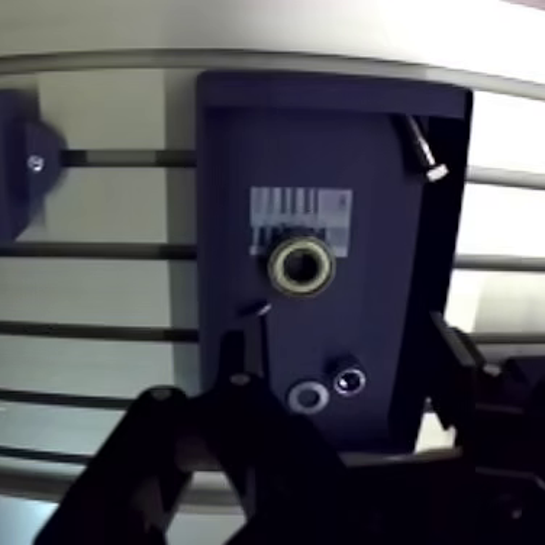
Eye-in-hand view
Operator: If the robot picked up the screw, which horizontal direction would it need to carry it to reach the bearing?
Robot: left
Operator: Does the width of the bearing fall short of 8 centimetres? True or false?
Robot: true
Operator: Holding the camera still, in which sideways direction must the tray at <360, 158> be moved to be centred in the image?
Robot: left
Operator: In the image, does the screw appear up or down from the bearing?
Robot: up
